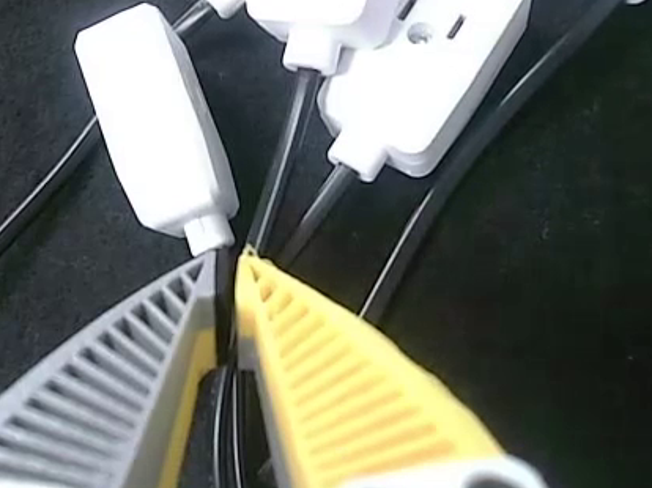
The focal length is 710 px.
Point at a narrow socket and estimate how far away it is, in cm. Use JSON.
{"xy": [150, 131], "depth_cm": 15.8}
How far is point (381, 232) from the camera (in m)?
0.166
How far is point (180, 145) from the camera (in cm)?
15.7
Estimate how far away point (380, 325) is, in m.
0.159
